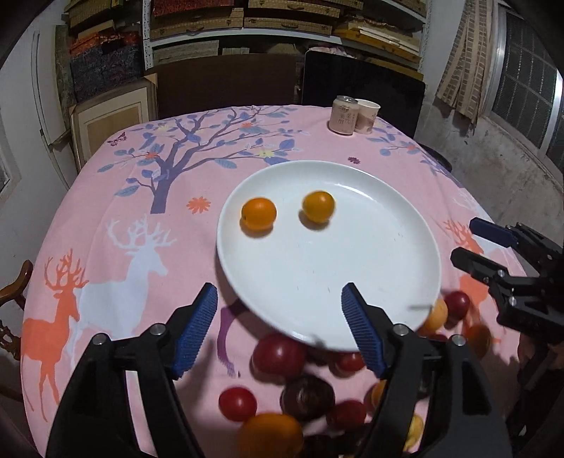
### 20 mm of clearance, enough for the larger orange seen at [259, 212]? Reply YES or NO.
NO

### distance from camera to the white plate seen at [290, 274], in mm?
210 mm

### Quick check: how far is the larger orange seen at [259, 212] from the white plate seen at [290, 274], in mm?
71 mm

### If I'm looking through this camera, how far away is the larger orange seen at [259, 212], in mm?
224 mm

